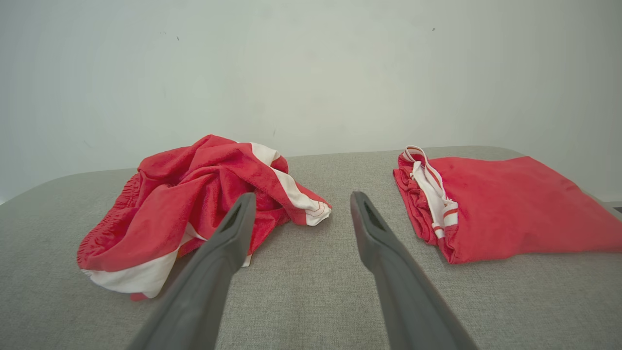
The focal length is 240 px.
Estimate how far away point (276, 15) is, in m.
0.505
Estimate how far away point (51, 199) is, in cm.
40.3
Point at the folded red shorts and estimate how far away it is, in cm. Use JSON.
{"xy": [509, 204], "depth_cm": 23.2}
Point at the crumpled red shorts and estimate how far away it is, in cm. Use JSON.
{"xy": [194, 194], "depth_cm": 21.7}
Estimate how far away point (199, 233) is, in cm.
21.8
